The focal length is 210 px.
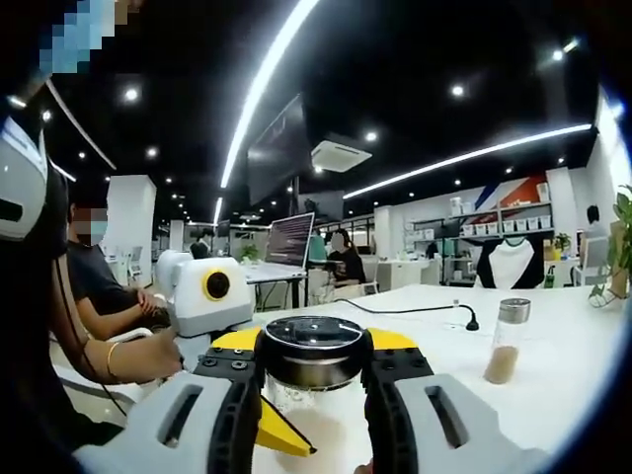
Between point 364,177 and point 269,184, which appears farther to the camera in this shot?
point 364,177

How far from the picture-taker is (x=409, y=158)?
3655 millimetres

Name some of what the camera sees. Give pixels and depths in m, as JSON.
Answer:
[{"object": "dark-topped lid", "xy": [315, 341], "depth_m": 0.095}]

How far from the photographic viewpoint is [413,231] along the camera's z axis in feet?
17.085

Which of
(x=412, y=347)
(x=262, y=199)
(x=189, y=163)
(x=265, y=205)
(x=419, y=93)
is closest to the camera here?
(x=412, y=347)

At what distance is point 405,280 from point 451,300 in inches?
112.30

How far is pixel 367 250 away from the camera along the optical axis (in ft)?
18.272

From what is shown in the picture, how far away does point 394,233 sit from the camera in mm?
5450

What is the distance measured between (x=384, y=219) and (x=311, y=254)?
3940 millimetres

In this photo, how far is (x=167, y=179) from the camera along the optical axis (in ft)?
13.823

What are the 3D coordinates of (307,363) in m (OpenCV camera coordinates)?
(-0.003, 0.059, 0.084)

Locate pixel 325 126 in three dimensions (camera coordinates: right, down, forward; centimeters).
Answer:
(16.5, -164.6, 281.9)

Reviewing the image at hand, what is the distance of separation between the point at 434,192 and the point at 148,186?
24.344ft

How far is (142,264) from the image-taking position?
3516 millimetres

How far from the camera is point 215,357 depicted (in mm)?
73

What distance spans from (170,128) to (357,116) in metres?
2.924

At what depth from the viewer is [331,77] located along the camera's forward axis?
6.062 feet

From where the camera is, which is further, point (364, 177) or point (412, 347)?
point (364, 177)
